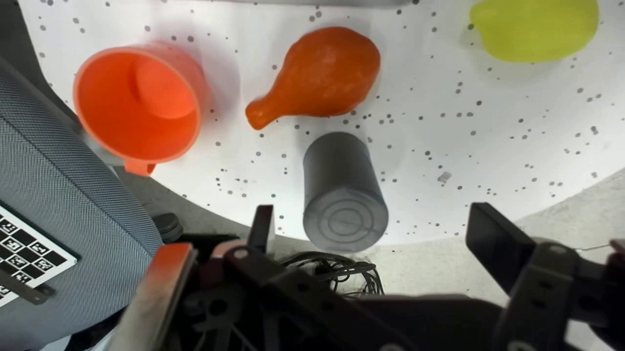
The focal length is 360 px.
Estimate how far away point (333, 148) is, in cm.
20.3
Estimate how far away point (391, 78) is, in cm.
20.3
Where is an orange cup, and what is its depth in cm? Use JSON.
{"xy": [139, 83], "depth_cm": 19.9}
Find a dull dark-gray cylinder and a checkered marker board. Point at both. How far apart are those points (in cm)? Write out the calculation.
Dull dark-gray cylinder: pixel (345, 211), depth ≈ 17.4 cm
Checkered marker board: pixel (33, 259), depth ≈ 40.9 cm
Difference across the image ≈ 34.3 cm
Depth difference = 40.9 − 17.4 = 23.5 cm
Straight-line distance = √(difference across the image² + depth difference²) = √(34.3² + 23.5²) = 41.6 cm
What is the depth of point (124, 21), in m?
0.18
